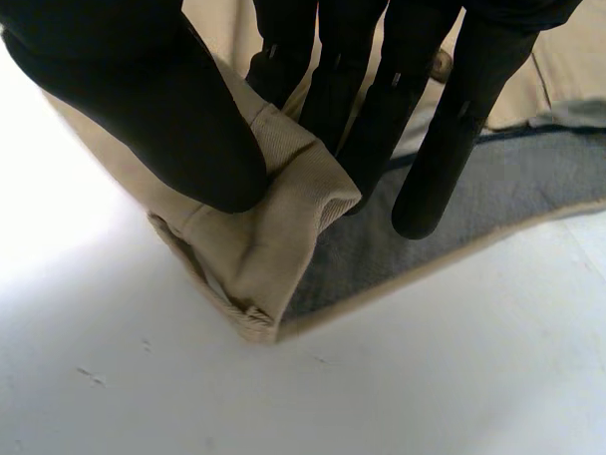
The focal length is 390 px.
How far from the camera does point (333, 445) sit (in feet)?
0.38

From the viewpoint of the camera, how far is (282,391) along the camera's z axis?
11.7 cm

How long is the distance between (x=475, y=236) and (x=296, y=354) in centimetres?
8.7

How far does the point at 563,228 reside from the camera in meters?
0.17

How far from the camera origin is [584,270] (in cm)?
16.7

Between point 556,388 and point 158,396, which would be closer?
point 158,396

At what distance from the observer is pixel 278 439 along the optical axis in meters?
0.11

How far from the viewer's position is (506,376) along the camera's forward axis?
13.9cm

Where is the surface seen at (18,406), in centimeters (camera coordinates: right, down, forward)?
(-7.3, 4.6, 9.9)

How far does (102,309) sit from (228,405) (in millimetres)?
46

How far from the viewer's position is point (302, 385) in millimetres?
119

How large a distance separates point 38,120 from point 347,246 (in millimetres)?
113

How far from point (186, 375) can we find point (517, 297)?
124 mm

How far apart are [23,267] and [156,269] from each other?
0.04m

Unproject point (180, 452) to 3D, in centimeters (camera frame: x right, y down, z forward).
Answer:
(-3.3, 6.1, 10.4)

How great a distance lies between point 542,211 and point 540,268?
0.03m

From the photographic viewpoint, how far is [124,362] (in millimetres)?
108

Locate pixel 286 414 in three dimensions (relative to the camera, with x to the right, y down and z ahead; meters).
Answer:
(-0.005, 0.055, 0.115)

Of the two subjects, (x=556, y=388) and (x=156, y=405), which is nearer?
(x=156, y=405)

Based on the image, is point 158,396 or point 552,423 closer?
point 158,396

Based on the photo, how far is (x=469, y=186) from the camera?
0.17 meters
